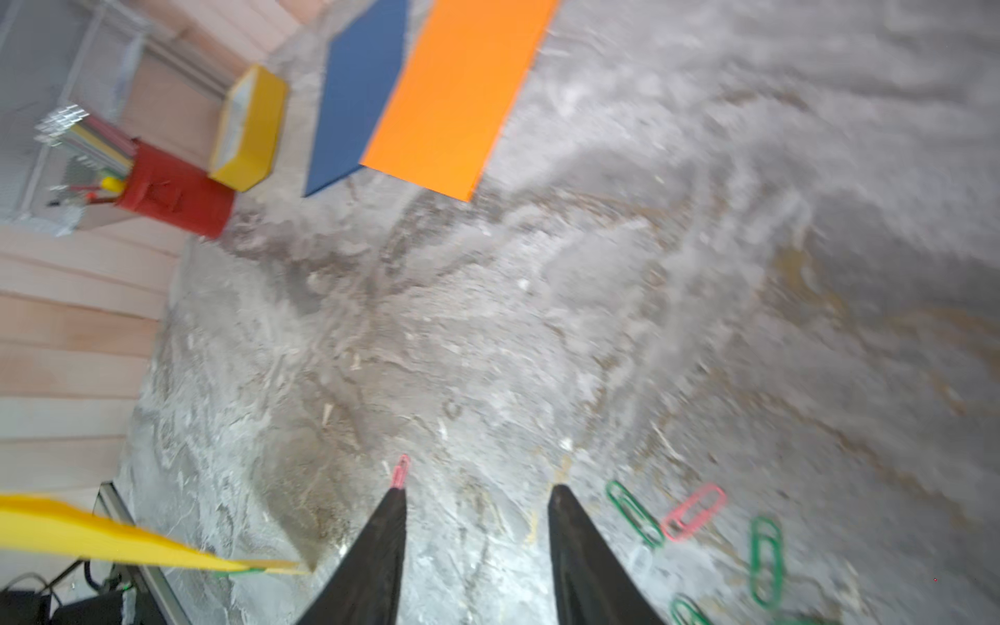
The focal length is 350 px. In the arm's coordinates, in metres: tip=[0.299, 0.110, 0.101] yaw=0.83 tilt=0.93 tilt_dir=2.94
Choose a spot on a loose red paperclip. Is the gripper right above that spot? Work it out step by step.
Loose red paperclip: pixel (401, 469)
Spot straight below the gripper: (592, 471)
Offset right in the image ≈ -0.129 m
Offset up in the image ≈ -0.008 m
Image right, in the arm's axes = (cos(yaw), sin(yaw)) = (cos(0.83), sin(0.83)) = (0.675, 0.738)
Image up, in the arm's axes = (-sin(yaw), cos(yaw)) = (-0.738, 0.675)
Move = offset right · image right + offset up · image up = -0.129 · (0.675, 0.738) + (-0.008) · (-0.738, 0.675) = (-0.081, -0.101) m
Goal = tip + move = (0.299, 0.110) + (-0.081, -0.101) = (0.218, 0.009) m
Length of the move = √((-0.081)² + (-0.101)²) = 0.129 m
Lined up (within 0.02 m)? 0.129 ≥ 0.02, so no
